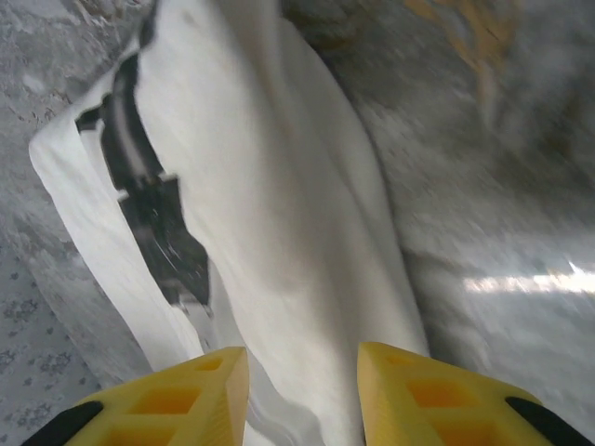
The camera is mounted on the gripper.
Looking through the camera, the shirt seen at x=279, y=186 is about 98 millimeters away.
The camera sees point x=311, y=103 at a depth of 109 millimeters.
Along the camera's viewing axis, point x=498, y=394 is 64 millimeters out.
Point x=282, y=59 sits 98 millimeters from the camera.
Point x=252, y=87 lies at roughly 91 millimeters from the camera.
From the lens, point x=313, y=245 is about 104 millimeters away.
